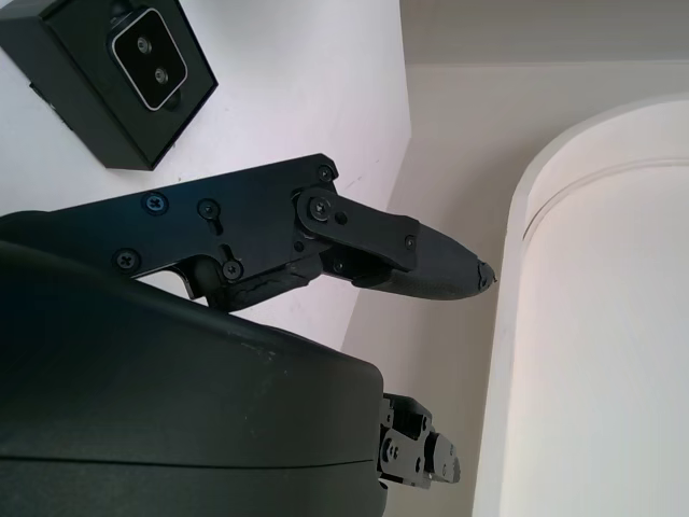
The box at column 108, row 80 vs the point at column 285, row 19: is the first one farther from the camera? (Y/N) N.
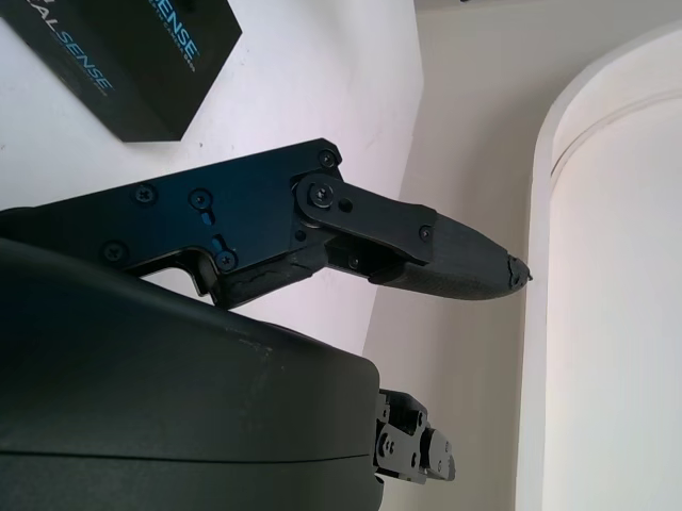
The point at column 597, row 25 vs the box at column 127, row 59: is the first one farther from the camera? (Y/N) Y.
